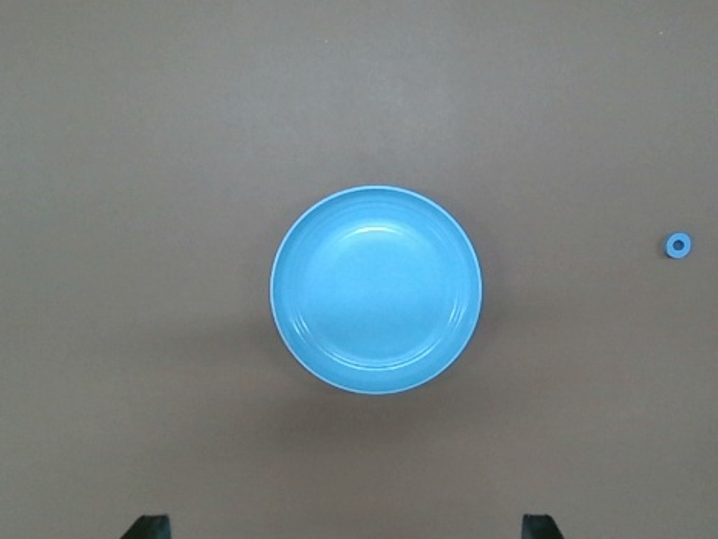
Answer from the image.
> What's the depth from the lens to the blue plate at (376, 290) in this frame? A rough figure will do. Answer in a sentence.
That's 573 mm.
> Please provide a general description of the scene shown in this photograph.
The photograph looks down on a round blue plate near the centre of a plain grey-brown surface. A small blue ring-shaped object lies off to the right. Two dark gripper tips are partly visible along the bottom edge.
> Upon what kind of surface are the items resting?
A plain grey-brown surface.
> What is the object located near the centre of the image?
It is a round blue plate.
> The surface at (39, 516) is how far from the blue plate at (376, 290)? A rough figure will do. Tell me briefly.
roughly 421 mm
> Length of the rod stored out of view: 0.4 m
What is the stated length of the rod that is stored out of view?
0.4 m
